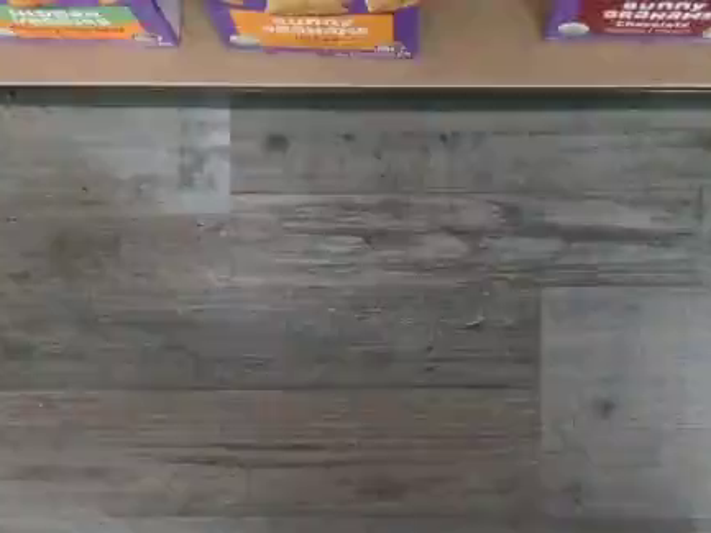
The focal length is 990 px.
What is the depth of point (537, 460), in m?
0.790
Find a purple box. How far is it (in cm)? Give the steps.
Location: (352, 28)
Opposite edges: (217, 29), (417, 29)
Size in the image = 417 − 217 = 200 px
Physical size ≈ 13.5 cm
Distance from the camera = focal length × physical size / size in the image = 990 × 13.5 / 200 = 66.8 cm
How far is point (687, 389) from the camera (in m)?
0.786
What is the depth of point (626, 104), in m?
0.785
